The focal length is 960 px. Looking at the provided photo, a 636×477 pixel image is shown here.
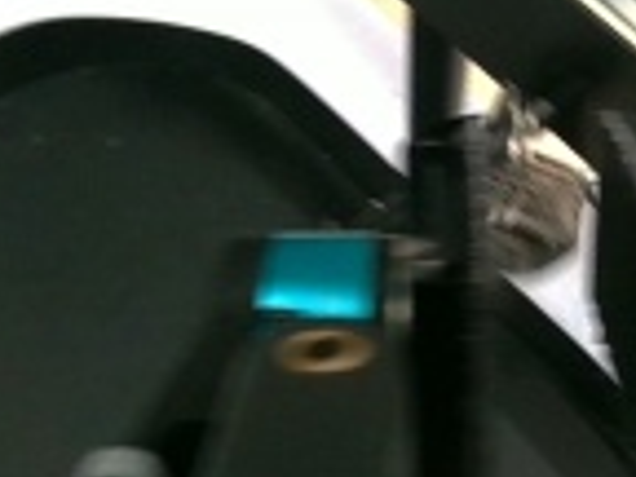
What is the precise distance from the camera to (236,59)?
1.044 feet

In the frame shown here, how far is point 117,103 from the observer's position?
0.338m

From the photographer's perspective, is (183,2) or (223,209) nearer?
(223,209)

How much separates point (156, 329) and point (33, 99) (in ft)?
0.310

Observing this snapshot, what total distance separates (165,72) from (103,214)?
0.177 feet

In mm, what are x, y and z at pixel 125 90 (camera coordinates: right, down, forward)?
(-65, -52, 339)

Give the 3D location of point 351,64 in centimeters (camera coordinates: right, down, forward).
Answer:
(1.3, -6.3, 34.5)

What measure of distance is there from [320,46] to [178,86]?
53mm

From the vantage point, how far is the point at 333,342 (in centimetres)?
7.0

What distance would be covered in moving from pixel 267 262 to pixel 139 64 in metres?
0.264

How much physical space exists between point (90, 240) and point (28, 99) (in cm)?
5.8

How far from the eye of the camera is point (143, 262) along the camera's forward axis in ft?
1.034

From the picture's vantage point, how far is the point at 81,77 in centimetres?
34.0

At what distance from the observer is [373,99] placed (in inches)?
13.34

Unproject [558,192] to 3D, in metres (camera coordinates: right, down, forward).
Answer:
(0.081, -0.016, 0.315)

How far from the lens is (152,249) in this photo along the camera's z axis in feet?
1.039

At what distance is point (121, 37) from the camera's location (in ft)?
1.058

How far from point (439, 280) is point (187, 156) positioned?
255 millimetres

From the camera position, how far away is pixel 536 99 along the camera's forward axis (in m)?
0.122
